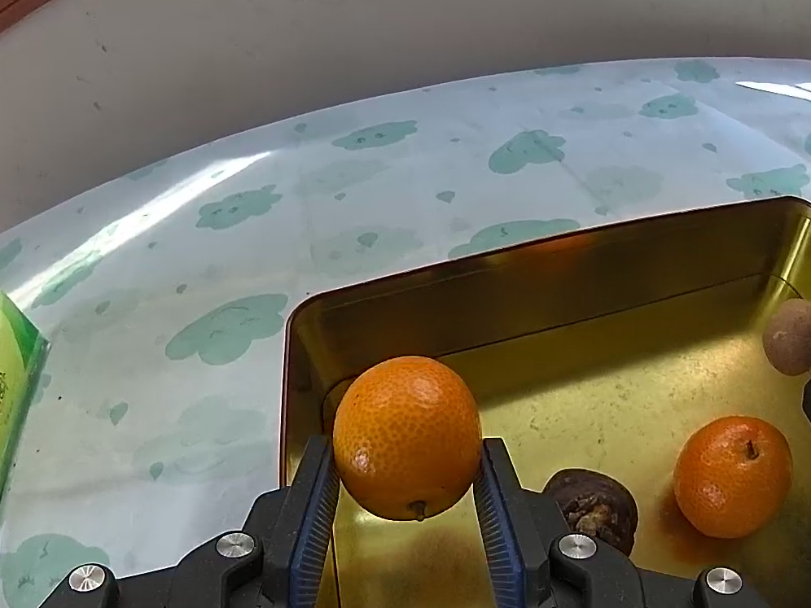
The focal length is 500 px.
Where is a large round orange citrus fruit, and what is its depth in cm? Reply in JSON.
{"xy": [408, 435], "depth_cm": 10.3}
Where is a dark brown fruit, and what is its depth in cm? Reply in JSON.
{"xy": [797, 332], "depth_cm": 12.1}
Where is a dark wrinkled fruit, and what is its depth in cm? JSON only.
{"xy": [598, 505], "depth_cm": 13.2}
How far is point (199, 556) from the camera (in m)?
0.073
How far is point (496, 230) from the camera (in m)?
0.269
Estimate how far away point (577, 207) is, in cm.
27.3
